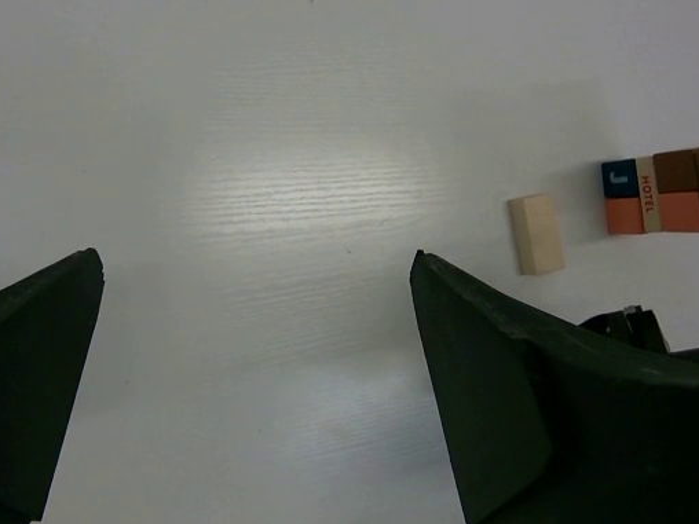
The width of the pale wood block seen at x=535, y=215 is 3.6 cm.
In real life, the pale wood block seen at x=535, y=215 is about 6.0 cm long.
The camera sees the orange block seen at x=681, y=208 at a depth of 39.5 cm.
The distance of the orange block seen at x=681, y=208 from the pale wood block seen at x=535, y=215 is about 10.3 cm.
